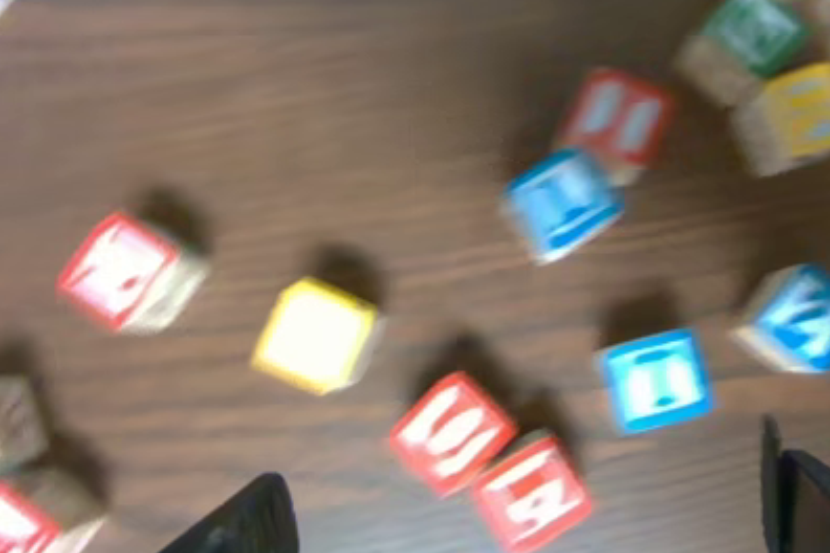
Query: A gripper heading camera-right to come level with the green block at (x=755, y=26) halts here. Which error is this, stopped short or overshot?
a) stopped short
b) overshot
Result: a)
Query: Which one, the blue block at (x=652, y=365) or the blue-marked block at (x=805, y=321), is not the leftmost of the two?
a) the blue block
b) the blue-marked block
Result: b)
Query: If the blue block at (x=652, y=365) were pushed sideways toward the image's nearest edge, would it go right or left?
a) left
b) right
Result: b)
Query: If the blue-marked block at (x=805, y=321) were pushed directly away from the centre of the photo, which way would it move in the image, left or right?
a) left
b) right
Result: b)
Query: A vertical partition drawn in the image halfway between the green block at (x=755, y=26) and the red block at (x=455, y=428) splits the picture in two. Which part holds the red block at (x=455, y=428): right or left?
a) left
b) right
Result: a)
